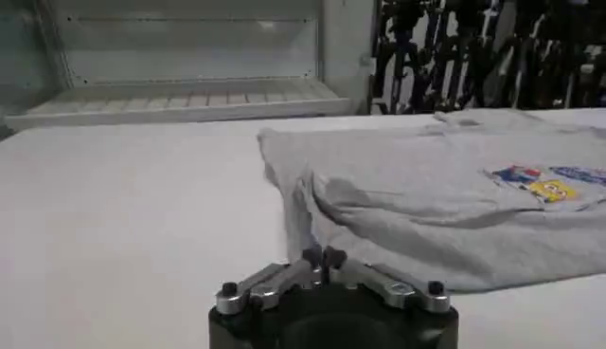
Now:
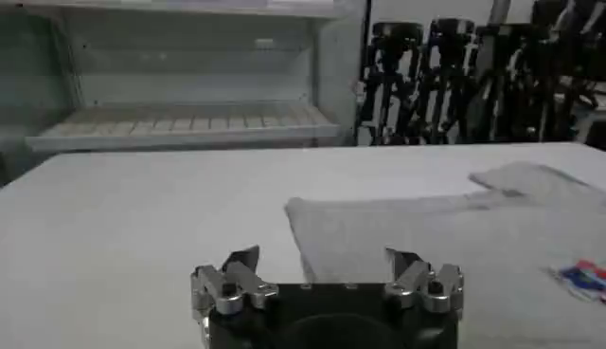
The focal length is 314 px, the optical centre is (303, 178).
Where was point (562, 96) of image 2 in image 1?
[591, 66]
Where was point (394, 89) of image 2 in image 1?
[407, 60]
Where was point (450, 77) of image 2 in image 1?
[468, 46]
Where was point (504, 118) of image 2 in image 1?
[526, 89]
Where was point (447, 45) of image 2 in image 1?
[465, 10]
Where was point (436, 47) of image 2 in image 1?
[453, 13]
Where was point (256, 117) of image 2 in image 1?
[258, 93]
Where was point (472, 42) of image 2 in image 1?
[492, 8]
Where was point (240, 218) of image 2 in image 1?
[241, 191]
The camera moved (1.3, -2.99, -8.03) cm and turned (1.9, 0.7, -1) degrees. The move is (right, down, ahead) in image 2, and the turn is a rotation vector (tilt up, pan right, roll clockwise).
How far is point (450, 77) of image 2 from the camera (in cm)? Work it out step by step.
Same point in image 1: (468, 46)
Lens distortion: small
Corrected for the turn = (468, 46) rotated by (-1.9, -0.7, 1) degrees = (463, 62)
Shift in y = 62 - 77 = -15 px
Pixels from centre = 62 - 178 = -116 px
Depth = (focal length · move down - pixels from centre · move ahead) / shift = (314 · (-2.99) - (-116) · (-8.03)) / (-15) = (-938.86 - 931.48) / (-15) = -1870.34 / (-15) = 124.7 cm
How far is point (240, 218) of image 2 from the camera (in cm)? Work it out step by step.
Same point in image 1: (241, 191)
Lens distortion: small
Corrected for the turn = (241, 191) rotated by (-1.9, -0.7, 1) degrees = (237, 200)
Shift in y = 200 - 218 = -18 px
Pixels from centre = 200 - 178 = 22 px
Depth = (focal length · move down - pixels from centre · move ahead) / shift = (314 · (-2.99) - 22 · (-8.03)) / (-18) = (-938.86 - (-176.66)) / (-18) = -762.2 / (-18) = 42.3 cm
